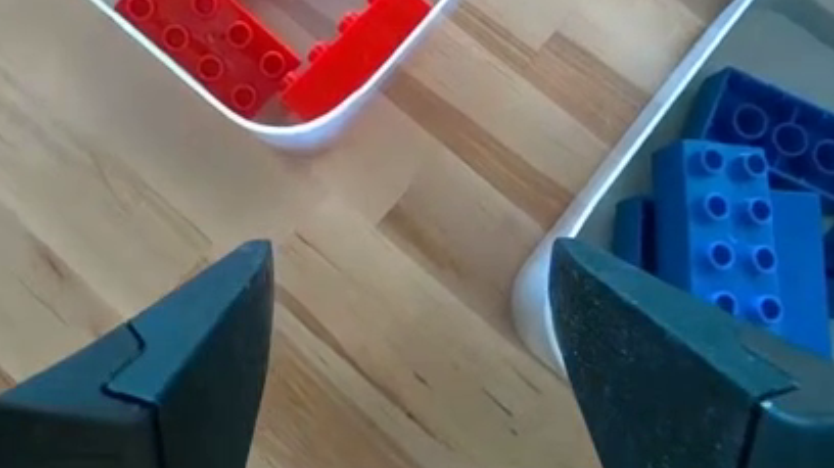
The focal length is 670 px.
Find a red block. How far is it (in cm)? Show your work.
Location: (187, 15)
Opposite edges: (180, 64), (236, 1)
Apparent size = sqrt((236 - 180)^2 + (64 - 1)^2) = 84 px
Physical size: about 3.1 cm
Depth = focal length * physical size / apparent size = 670 * 3.1 / 84 = 24.7 cm
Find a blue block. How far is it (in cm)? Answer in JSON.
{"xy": [718, 262], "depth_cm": 21.5}
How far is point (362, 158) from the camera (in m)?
0.27
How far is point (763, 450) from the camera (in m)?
0.06
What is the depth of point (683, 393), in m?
0.07
